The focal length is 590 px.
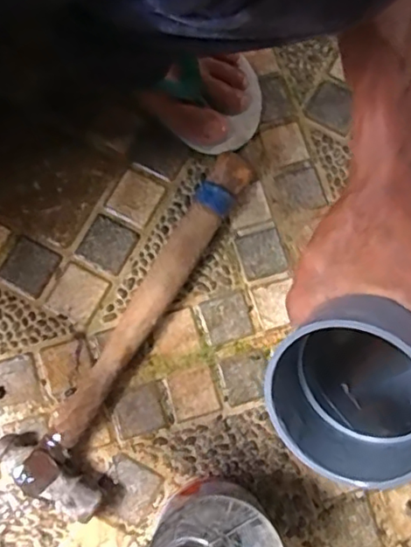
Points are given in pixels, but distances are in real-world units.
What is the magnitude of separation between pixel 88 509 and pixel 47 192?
0.289m

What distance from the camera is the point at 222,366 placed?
53.2 centimetres

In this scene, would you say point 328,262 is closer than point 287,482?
Yes

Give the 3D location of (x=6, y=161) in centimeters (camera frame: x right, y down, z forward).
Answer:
(-19.2, -10.9, 56.9)

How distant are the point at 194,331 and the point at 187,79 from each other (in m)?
0.233

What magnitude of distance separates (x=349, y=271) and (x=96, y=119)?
1.103 ft

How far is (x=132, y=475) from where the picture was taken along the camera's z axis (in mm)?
512

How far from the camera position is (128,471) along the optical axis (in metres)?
0.513

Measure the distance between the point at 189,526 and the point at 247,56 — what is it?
1.438 ft

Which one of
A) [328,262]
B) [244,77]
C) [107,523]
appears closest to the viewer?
[328,262]

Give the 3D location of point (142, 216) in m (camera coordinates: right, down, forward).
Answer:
(-0.061, -0.055, 0.562)

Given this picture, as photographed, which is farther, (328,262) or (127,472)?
(127,472)

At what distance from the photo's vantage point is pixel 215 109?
1.825 ft

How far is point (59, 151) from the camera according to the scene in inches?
22.64

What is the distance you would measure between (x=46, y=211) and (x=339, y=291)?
1.065 feet

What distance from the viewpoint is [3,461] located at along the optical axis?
513mm

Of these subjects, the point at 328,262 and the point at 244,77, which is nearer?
the point at 328,262

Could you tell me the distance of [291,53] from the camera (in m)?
0.601

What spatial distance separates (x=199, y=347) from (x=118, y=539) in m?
0.176

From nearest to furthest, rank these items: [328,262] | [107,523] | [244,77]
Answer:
1. [328,262]
2. [107,523]
3. [244,77]

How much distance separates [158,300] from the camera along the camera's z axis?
0.515 metres

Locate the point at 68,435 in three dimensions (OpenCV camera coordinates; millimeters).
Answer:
(-114, 135, 492)

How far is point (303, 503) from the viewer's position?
510 mm
